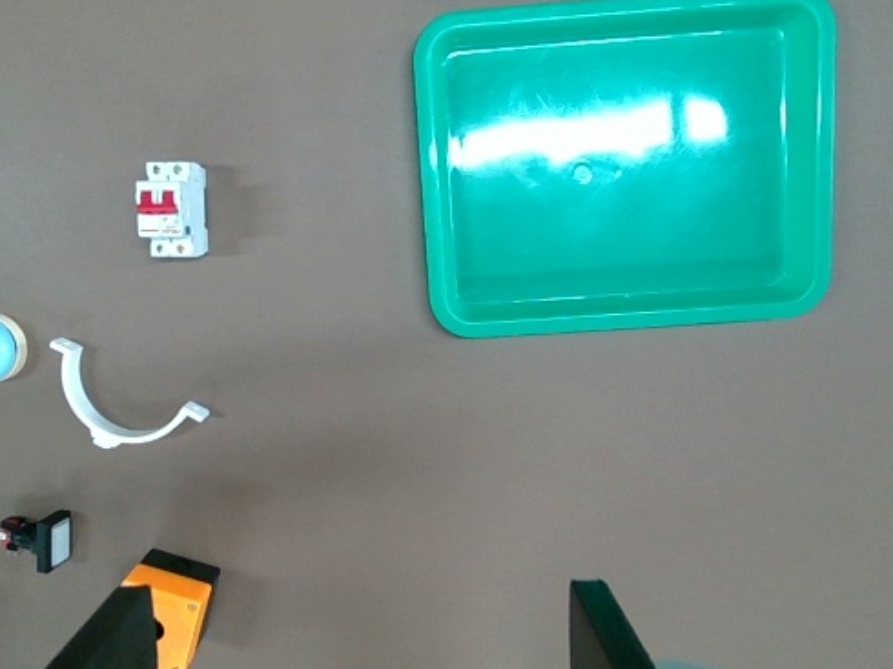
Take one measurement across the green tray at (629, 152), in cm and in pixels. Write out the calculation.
Physical size ≈ 33.6 cm
Edge pixels: (420, 176), (831, 148)
Size in the image = √((831 − 420)² + (176 − 148)²) = 412 px
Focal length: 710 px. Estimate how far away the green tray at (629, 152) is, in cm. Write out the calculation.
Depth = focal length × physical size / size in the image = 710 × 33.6 / 412 = 57.9 cm
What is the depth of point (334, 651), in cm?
68.9
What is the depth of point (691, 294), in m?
0.61
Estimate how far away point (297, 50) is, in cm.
59.7
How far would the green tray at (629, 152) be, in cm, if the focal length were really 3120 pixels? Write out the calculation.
Depth = focal length × physical size / size in the image = 3120 × 33.6 / 412 = 254.4 cm
